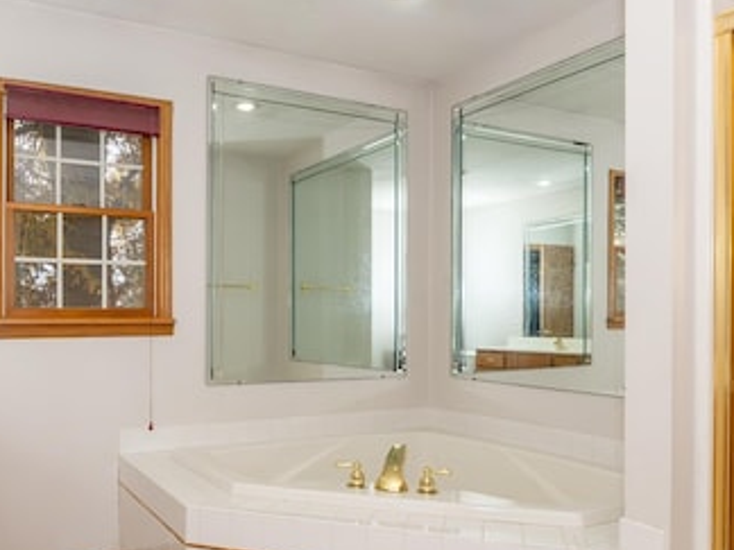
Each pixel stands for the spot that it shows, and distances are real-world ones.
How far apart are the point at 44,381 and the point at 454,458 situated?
6.52 feet

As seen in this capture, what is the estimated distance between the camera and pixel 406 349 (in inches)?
147

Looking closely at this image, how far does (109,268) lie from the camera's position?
2.92 m

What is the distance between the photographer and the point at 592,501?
2.74 metres

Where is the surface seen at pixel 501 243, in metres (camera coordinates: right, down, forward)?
(0.64, -0.14, 3.53)

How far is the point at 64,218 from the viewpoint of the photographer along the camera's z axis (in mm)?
2829

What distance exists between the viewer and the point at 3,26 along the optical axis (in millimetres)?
2715

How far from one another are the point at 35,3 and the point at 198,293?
1373 millimetres

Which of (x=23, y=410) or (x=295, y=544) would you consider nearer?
(x=295, y=544)

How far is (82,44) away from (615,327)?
8.39ft

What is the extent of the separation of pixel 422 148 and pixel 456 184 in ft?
1.03

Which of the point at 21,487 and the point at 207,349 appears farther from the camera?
the point at 207,349

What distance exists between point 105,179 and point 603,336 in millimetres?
2267

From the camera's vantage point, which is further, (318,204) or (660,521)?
(318,204)

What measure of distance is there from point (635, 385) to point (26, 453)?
2.28 meters

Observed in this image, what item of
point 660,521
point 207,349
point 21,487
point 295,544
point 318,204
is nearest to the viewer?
point 660,521

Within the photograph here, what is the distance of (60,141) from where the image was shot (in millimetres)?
2850

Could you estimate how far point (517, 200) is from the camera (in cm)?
349

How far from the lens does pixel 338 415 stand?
137 inches

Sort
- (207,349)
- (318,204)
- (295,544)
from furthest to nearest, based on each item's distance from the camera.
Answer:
(318,204), (207,349), (295,544)

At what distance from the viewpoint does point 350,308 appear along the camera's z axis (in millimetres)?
3674

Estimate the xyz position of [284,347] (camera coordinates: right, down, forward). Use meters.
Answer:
(-0.43, 0.37, 3.41)

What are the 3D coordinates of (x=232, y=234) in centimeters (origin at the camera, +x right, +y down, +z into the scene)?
(-66, -19, 327)
